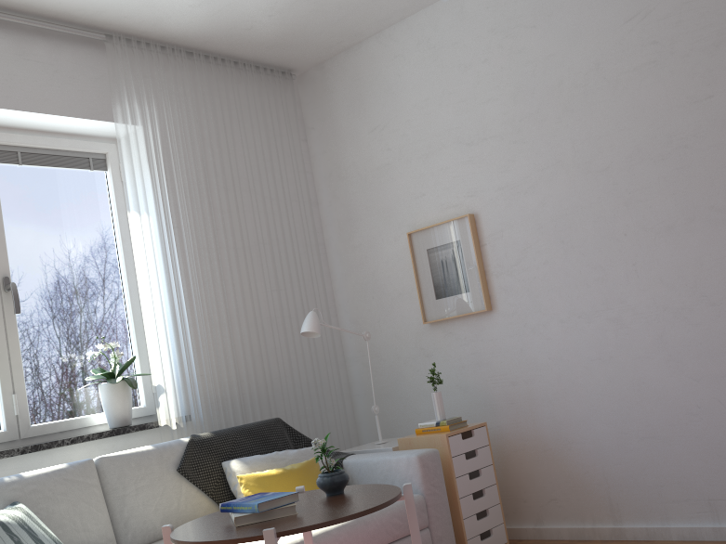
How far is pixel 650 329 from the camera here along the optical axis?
3778 millimetres

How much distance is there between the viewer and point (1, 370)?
372 centimetres

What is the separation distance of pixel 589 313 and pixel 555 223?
477mm

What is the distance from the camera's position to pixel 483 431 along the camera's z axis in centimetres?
407

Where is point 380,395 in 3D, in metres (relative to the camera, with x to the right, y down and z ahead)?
(0.10, 0.74, 4.87)

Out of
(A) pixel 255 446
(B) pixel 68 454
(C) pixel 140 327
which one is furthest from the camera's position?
(C) pixel 140 327

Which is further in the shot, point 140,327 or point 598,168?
point 140,327

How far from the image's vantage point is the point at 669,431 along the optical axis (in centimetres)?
373

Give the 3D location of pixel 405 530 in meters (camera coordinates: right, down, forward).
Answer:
(0.18, 1.09, 3.45)

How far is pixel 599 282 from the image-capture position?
3938 millimetres

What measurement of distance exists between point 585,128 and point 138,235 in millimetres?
2236

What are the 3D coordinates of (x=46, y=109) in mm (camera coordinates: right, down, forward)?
(-1491, -769, 3918)

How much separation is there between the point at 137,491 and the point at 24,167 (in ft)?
5.62

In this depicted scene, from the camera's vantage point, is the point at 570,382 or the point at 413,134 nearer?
the point at 570,382

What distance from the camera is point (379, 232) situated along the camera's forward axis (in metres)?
4.84

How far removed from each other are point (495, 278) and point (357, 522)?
1.60 m

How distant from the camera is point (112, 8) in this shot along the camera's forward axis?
3978 mm

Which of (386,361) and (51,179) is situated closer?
(51,179)

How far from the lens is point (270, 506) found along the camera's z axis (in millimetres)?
2078

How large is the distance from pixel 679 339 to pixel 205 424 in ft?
7.54

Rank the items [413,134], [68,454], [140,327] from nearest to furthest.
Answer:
[68,454]
[140,327]
[413,134]

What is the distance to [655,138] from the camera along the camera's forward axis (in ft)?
12.3

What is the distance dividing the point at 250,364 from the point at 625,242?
6.60 feet
